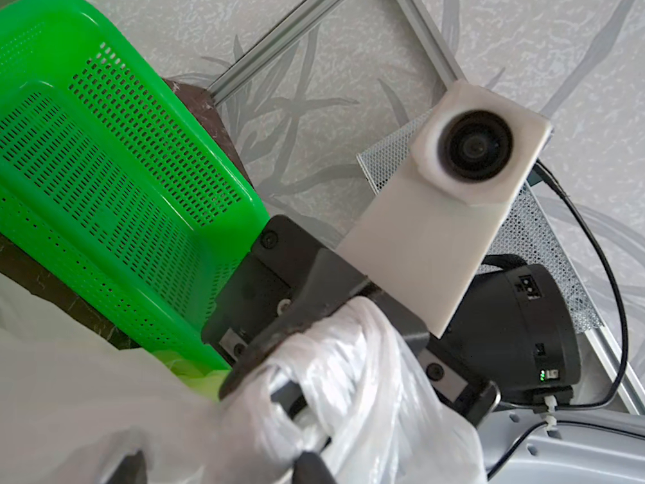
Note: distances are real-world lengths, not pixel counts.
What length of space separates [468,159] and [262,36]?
76.2cm

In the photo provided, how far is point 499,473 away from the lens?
0.963 feet

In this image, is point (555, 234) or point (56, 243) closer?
point (56, 243)

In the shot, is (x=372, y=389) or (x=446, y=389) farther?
(x=446, y=389)

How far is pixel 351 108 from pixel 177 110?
0.408m

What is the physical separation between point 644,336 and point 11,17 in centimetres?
89.1

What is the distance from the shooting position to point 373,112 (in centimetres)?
81.8

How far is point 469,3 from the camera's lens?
753mm

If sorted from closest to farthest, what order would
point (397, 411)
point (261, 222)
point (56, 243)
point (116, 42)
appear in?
point (397, 411)
point (56, 243)
point (116, 42)
point (261, 222)

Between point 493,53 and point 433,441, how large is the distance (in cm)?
73.9

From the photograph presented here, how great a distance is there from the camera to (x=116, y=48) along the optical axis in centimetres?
44.0

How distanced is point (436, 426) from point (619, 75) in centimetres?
74.5

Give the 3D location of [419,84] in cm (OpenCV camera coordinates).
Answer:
(15.4, -25.2, 79.0)

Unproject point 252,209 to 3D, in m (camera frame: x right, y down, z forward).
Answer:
(-0.097, -0.041, 0.574)

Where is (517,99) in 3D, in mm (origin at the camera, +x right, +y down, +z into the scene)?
(287, -209, 757)

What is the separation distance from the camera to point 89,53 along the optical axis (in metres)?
0.435

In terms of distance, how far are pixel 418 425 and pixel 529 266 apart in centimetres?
14.2

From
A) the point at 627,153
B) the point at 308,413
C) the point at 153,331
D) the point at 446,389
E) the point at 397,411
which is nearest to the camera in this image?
the point at 308,413

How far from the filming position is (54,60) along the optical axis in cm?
41.8

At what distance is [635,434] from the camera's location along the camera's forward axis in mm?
329

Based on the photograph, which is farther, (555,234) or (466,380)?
(555,234)

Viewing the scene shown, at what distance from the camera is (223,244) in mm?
590

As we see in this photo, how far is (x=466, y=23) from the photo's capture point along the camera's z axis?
2.488 ft
